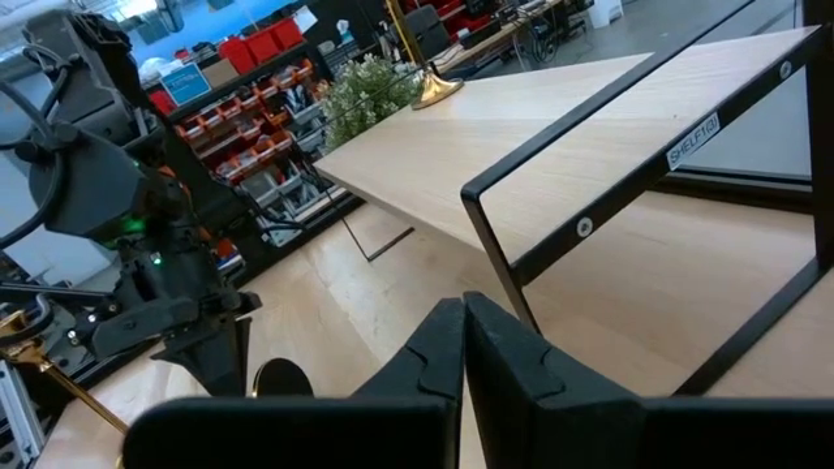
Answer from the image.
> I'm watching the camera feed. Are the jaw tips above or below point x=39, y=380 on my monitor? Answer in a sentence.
The jaw tips appear above point x=39, y=380 in the photo.
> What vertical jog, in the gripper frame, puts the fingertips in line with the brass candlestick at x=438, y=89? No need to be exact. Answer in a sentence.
The gripper's vertical error to the brass candlestick at x=438, y=89, expressed in its own frame, is 2 in up.
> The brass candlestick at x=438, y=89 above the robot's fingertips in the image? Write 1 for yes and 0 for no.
1.
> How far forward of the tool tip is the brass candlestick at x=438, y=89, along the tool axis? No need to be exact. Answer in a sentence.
Only counting the approach direction, the brass candlestick at x=438, y=89 is forward of the fingertip plane by 16 in.
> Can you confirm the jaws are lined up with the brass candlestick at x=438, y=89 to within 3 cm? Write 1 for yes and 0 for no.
0
